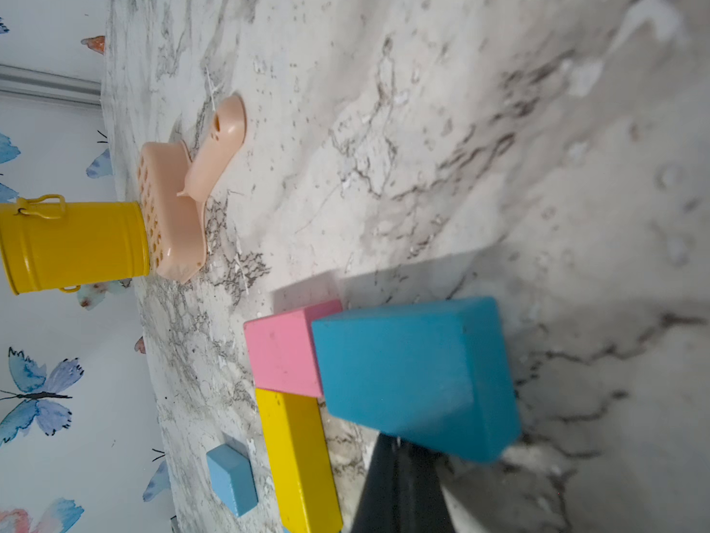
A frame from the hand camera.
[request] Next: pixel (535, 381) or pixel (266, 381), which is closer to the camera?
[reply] Closer: pixel (535, 381)
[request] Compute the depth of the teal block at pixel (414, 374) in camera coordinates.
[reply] Close to 2.9 inches.
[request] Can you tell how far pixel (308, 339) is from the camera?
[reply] Looks like 4.3 inches.
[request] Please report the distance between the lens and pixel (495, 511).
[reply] Maybe 3.1 inches.
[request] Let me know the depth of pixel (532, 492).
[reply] 2.7 inches from the camera.
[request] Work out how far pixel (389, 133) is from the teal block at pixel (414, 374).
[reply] 2.4 inches
